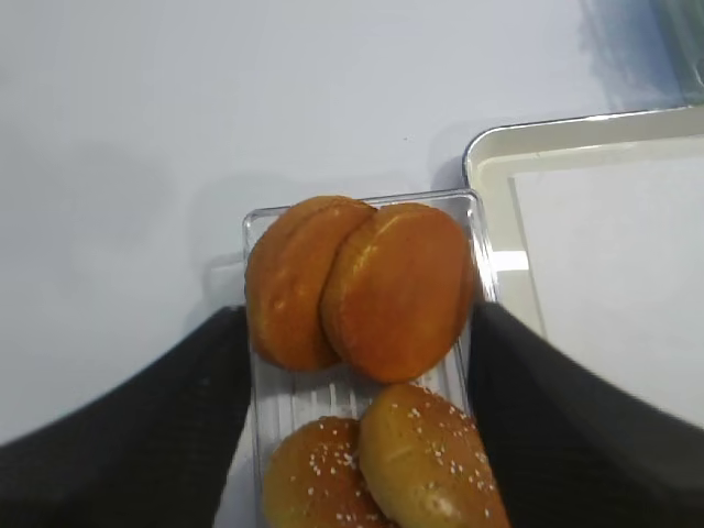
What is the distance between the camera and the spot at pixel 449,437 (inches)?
9.5 inches
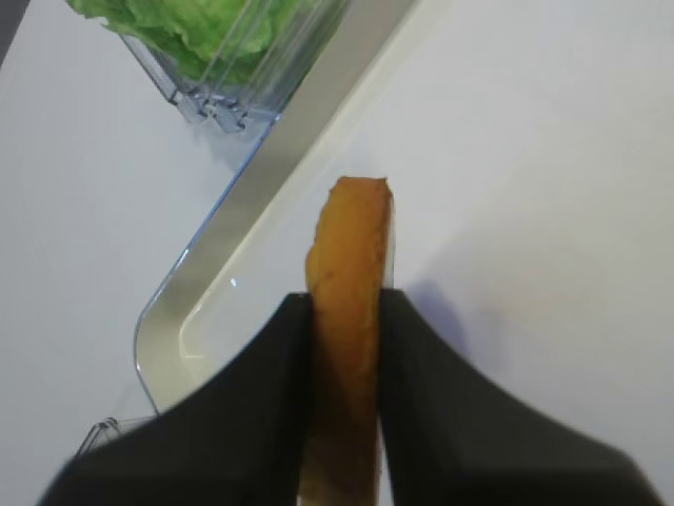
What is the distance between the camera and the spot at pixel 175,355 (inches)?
12.4 inches
